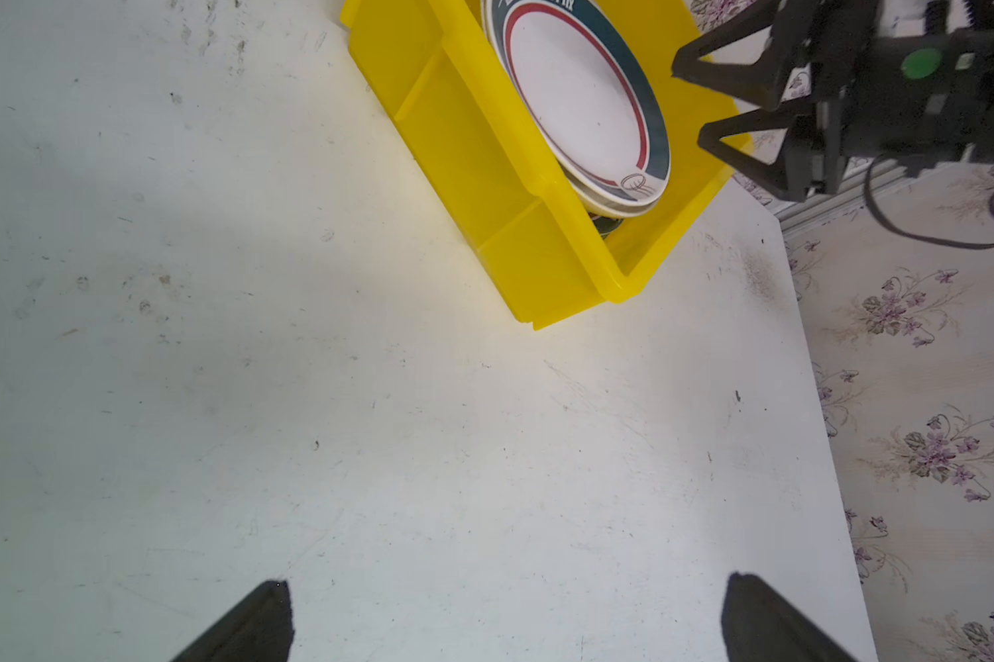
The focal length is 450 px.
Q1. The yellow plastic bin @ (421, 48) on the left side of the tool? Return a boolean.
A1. true

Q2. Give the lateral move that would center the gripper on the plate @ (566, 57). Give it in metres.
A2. 0.048 metres right

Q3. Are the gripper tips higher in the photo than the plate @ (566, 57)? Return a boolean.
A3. false

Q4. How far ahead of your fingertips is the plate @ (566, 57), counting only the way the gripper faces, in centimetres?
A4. roughly 34.0 centimetres

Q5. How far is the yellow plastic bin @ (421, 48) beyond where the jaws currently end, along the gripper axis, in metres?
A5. roughly 0.248 metres

